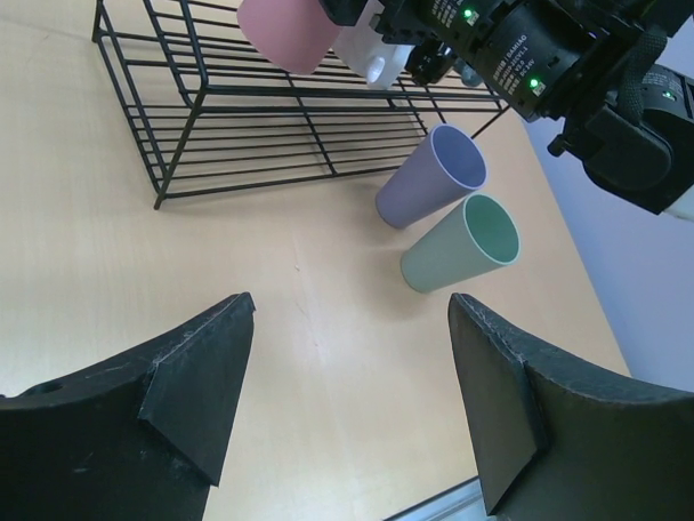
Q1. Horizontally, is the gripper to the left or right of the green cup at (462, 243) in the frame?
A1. left

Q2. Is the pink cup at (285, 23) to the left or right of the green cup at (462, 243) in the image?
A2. left

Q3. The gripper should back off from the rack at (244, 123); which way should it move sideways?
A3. right

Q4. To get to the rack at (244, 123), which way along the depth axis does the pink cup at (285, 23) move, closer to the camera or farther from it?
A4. farther

